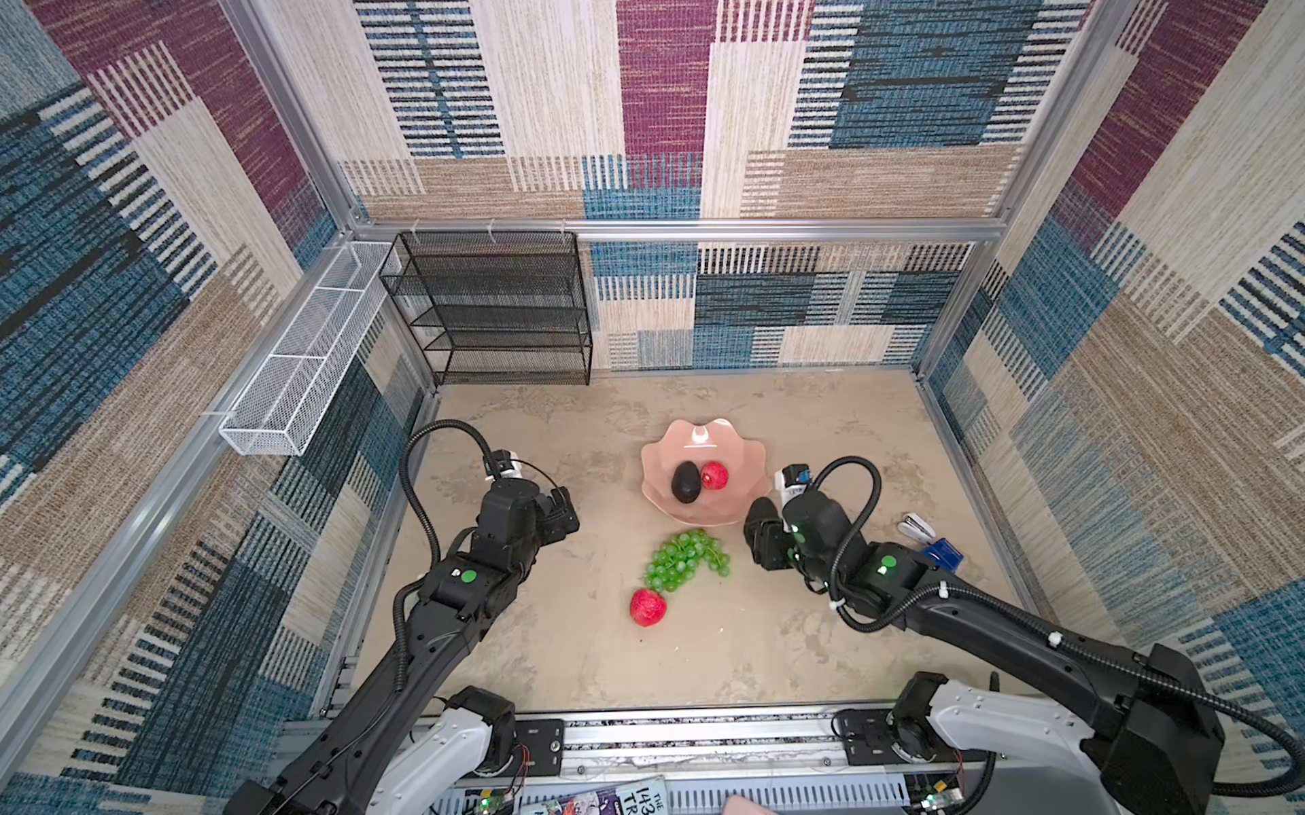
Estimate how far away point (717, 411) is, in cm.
116.4
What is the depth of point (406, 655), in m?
0.48
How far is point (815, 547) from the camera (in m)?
0.61
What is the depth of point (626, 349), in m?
1.22
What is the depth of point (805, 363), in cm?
126.8
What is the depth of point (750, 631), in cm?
85.4
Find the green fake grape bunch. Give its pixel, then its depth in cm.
(677, 559), 88.8 cm
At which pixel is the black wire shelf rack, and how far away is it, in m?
(481, 314), 1.141 m
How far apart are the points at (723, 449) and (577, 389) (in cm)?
39.0
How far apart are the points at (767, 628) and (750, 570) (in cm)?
9.8
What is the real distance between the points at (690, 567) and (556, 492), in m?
0.29
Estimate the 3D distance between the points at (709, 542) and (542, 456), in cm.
41.1
